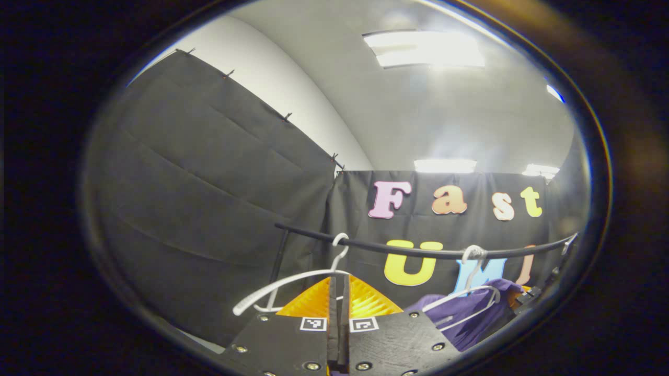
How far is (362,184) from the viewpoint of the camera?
1.389 meters

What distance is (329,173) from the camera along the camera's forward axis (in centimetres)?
154.0

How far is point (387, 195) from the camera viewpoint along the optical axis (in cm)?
121.2

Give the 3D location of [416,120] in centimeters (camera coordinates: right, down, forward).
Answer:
(121.4, -117.3, 206.9)

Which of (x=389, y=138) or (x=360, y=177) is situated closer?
(x=360, y=177)

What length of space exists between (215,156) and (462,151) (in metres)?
3.081

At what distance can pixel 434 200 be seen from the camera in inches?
38.80

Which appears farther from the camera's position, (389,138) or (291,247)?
(389,138)

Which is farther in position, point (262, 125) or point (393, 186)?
point (393, 186)

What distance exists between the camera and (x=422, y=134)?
2.239 metres

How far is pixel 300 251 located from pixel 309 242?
0.105 metres

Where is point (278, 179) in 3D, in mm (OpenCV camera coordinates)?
(-383, -81, 1090)

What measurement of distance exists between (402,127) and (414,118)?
281 millimetres

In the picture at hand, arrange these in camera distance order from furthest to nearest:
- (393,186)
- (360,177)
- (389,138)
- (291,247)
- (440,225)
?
(389,138) → (360,177) → (393,186) → (291,247) → (440,225)

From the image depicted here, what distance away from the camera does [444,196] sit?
0.956m

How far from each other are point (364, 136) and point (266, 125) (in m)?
2.025

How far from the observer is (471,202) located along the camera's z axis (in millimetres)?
791

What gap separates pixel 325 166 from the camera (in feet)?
5.037

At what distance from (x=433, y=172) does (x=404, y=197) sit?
0.339 metres

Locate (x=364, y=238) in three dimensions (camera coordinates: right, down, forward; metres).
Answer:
(0.199, 0.369, 1.075)

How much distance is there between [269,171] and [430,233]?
111.7 centimetres

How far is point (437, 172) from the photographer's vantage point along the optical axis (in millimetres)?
1106

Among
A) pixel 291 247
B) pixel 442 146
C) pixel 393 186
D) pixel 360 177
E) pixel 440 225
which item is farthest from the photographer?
pixel 442 146
